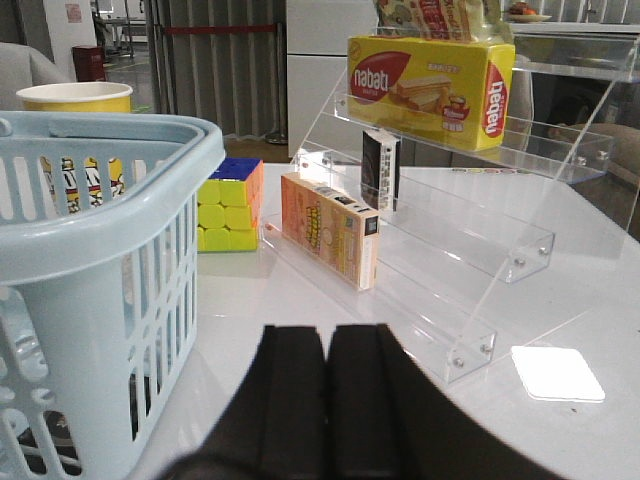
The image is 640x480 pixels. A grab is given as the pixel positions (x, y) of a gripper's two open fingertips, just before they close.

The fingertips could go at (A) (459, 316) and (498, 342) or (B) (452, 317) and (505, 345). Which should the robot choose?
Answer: A

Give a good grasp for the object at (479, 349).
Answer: [[446, 313], [507, 345]]

